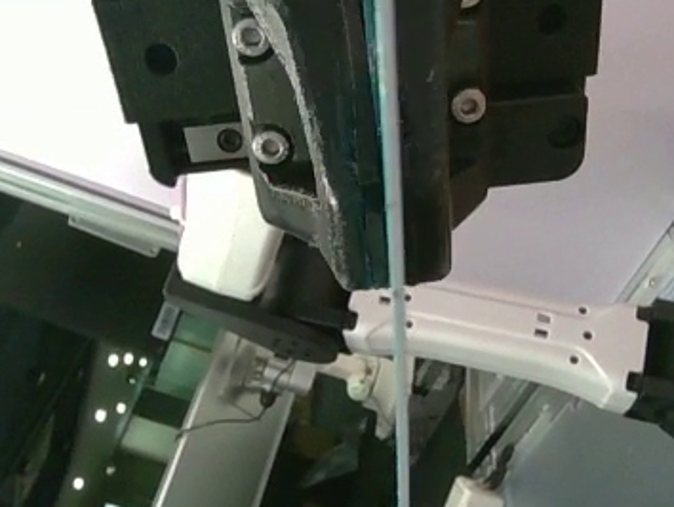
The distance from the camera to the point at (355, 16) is 10.0 cm.
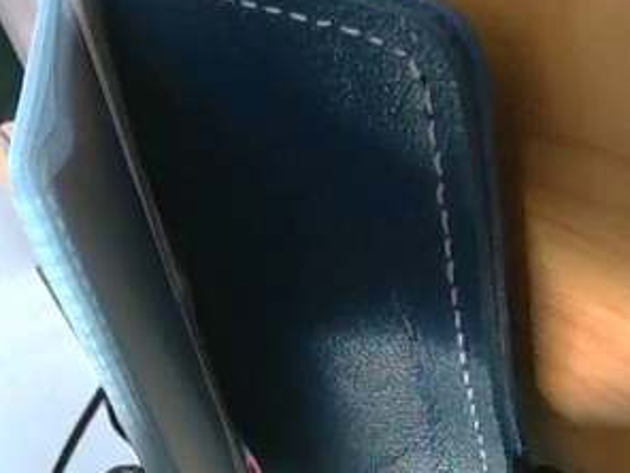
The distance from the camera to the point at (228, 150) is 9.2 cm.
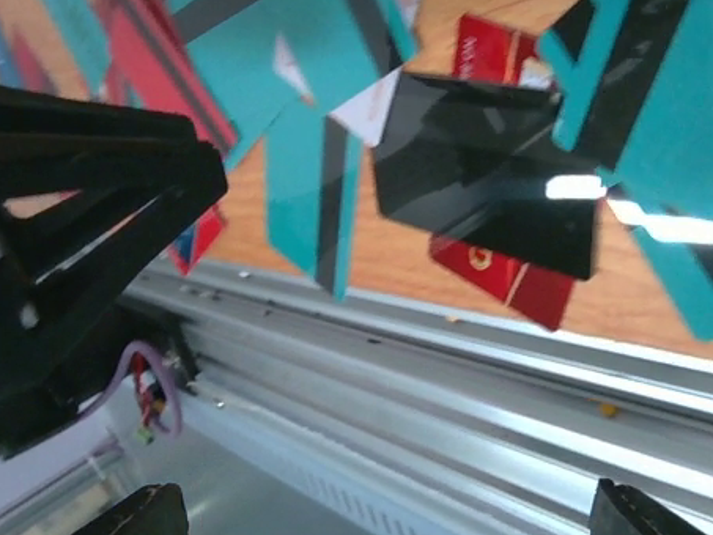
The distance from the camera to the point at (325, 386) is 32.7 cm.
